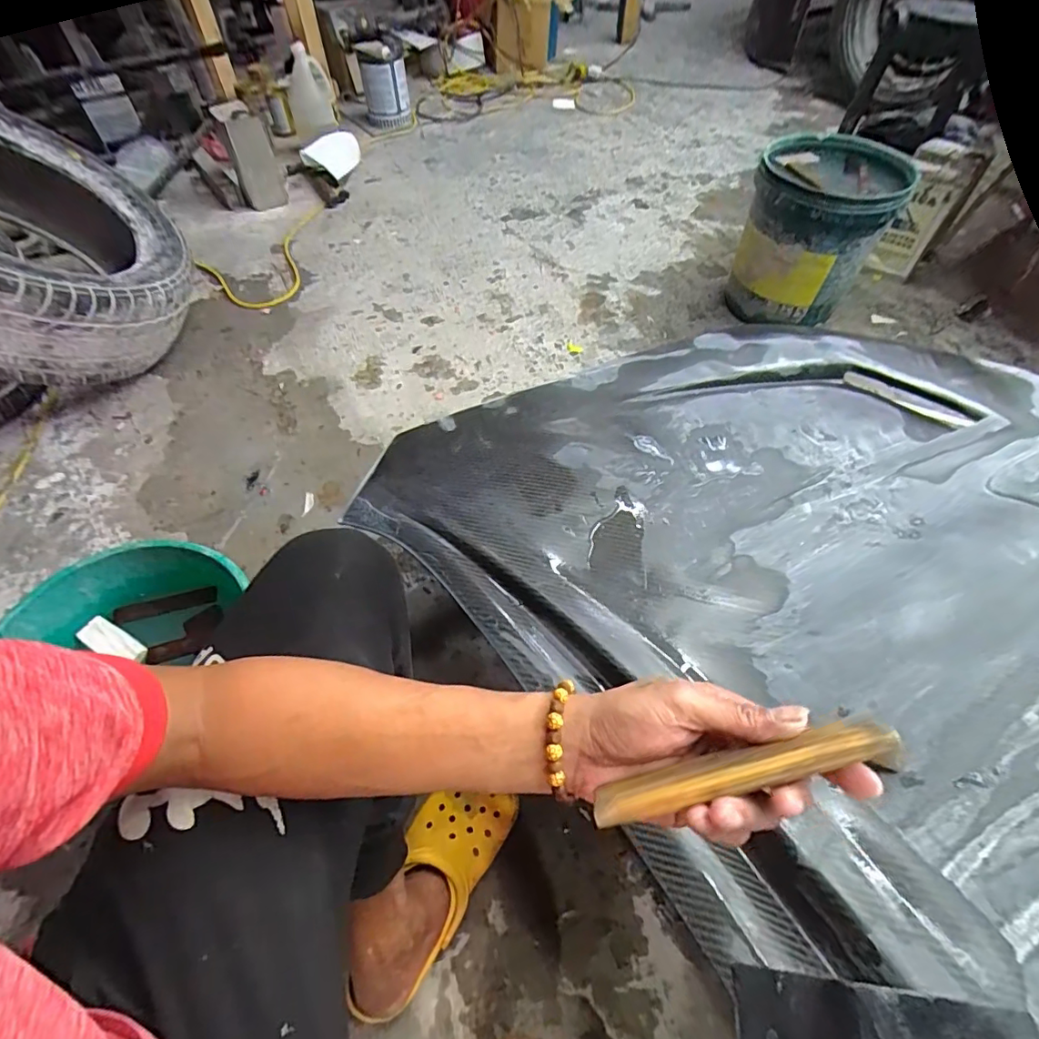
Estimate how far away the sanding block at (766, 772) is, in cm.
26.7
